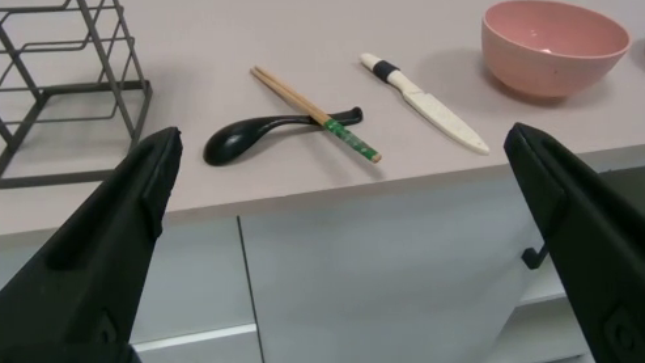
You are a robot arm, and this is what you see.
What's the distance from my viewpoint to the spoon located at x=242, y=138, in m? 0.381
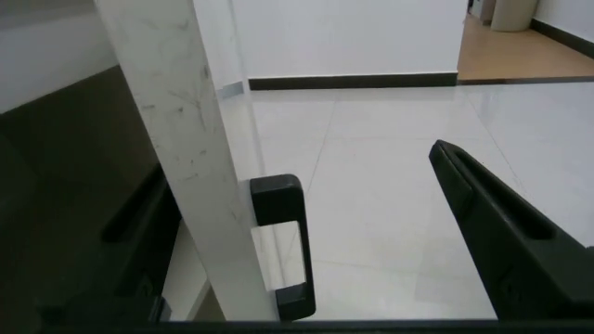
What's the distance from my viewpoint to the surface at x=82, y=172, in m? 0.242
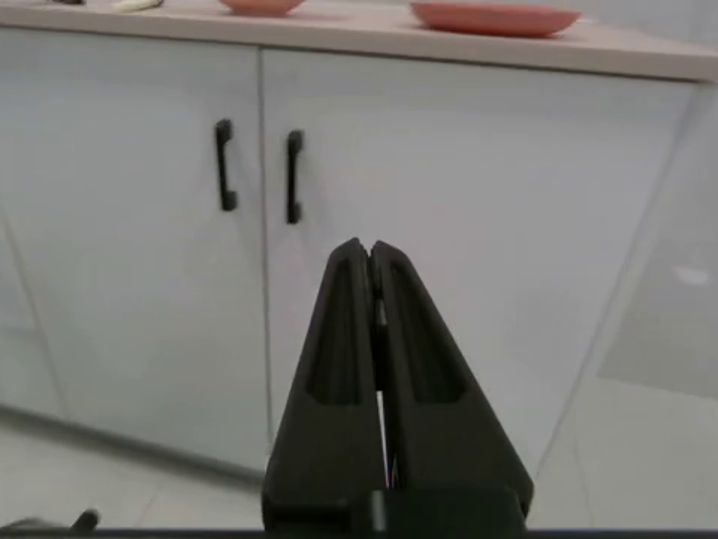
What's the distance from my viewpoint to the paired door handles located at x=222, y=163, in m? 0.516
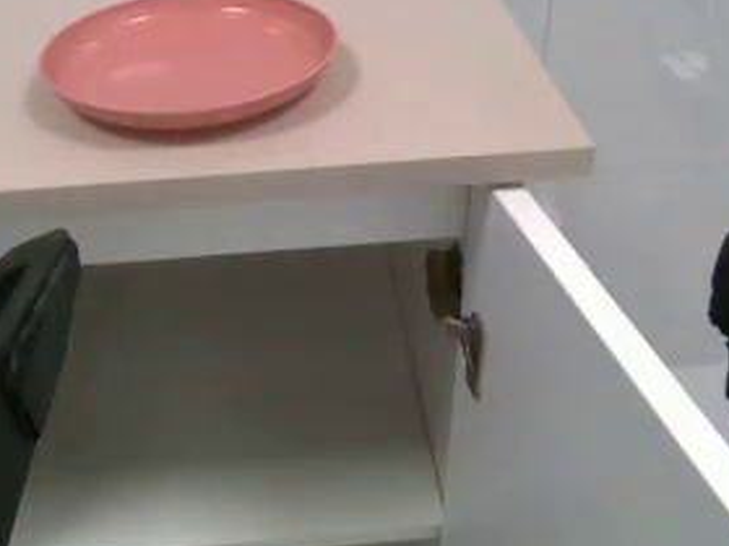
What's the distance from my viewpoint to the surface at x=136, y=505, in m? 0.679
